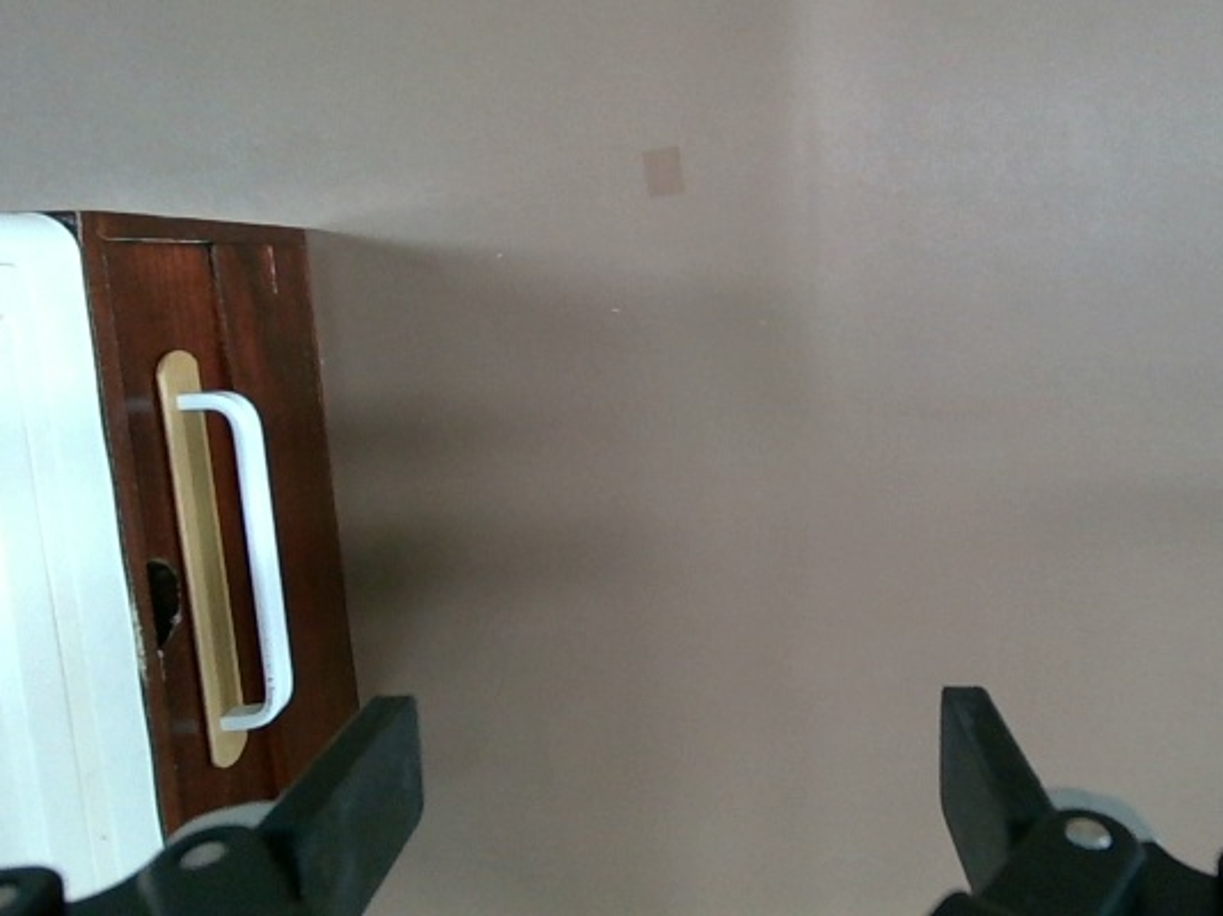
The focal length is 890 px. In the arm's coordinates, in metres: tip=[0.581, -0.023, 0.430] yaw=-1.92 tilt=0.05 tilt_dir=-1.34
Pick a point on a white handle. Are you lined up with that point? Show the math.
White handle: pixel (232, 406)
Going straight down, the gripper lands at: (688, 371)
Offset right in the picture ~ -0.215 m
Offset up in the picture ~ 0.008 m (measured in the arm's xy plane; from this camera angle, the point appears below the landing spot)
Picture right, in the arm's axes = (cos(yaw), sin(yaw)) = (cos(-1.92), sin(-1.92)) = (-0.342, -0.940)
Picture up, in the arm's axes = (-sin(yaw), cos(yaw)) = (0.940, -0.342)
Move = offset right * picture right + offset up * picture up = -0.215 * (-0.342, -0.940) + 0.008 * (0.940, -0.342) = (0.081, 0.199) m
Goal = tip + move = (0.581, -0.023) + (0.081, 0.199) = (0.662, 0.176) m
Distance to move = sqrt(0.081**2 + 0.199**2) = 0.215 m
Lined up (within 0.02 m)? 0.215 >= 0.02, so no
